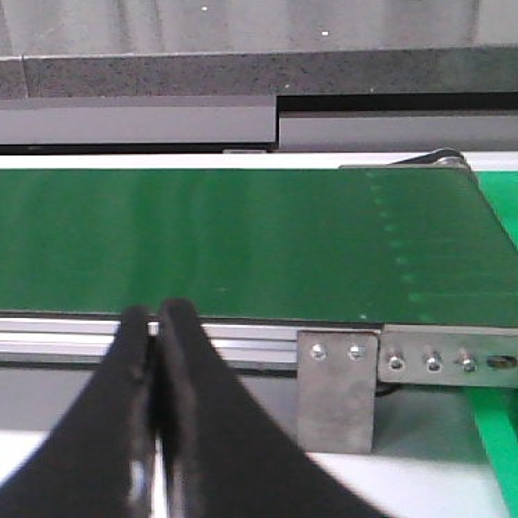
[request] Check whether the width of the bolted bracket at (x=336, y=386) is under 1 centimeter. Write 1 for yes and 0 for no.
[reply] 0
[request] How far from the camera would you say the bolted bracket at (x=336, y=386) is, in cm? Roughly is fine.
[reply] 30 centimeters
